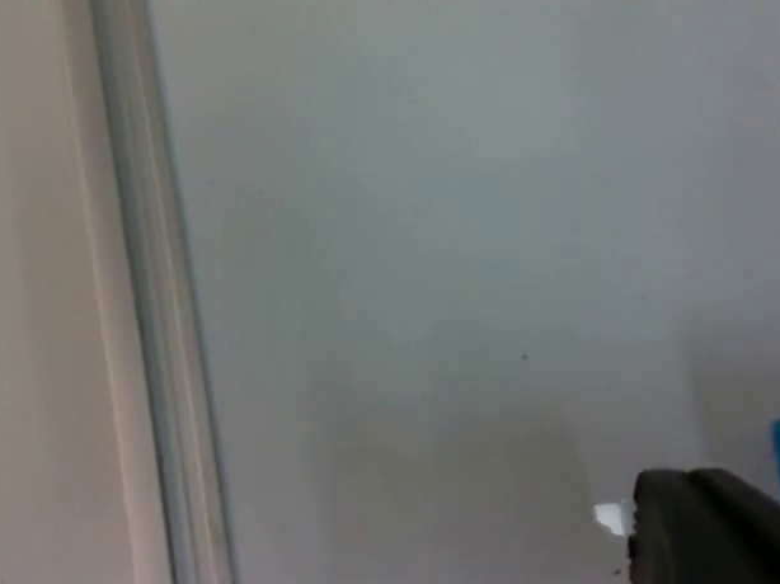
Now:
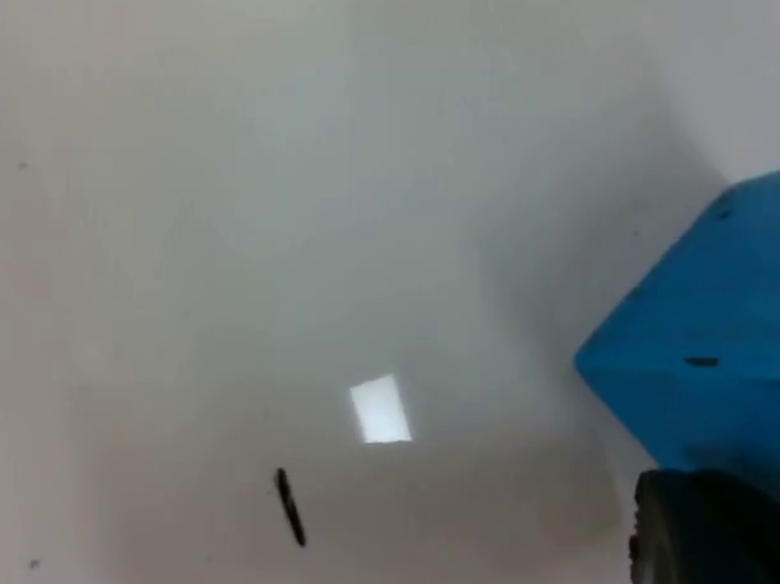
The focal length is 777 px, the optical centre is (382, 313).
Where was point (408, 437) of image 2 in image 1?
out of view
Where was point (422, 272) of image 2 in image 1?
out of view
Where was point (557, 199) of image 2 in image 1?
out of view
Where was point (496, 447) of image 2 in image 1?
out of view
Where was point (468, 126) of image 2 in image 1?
out of view
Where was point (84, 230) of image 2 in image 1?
[644, 346]
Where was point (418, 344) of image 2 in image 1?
out of view
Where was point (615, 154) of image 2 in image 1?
out of view
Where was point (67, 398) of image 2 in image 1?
[618, 463]
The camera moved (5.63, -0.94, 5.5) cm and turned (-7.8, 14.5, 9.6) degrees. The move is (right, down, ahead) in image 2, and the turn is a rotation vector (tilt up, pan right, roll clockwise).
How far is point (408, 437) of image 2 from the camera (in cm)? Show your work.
Match in image 1: out of view, so can't triangulate
Estimated depth ≈ 13.4 cm
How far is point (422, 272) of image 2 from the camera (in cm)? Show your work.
Match in image 1: out of view, so can't triangulate
Estimated depth ≈ 13.7 cm
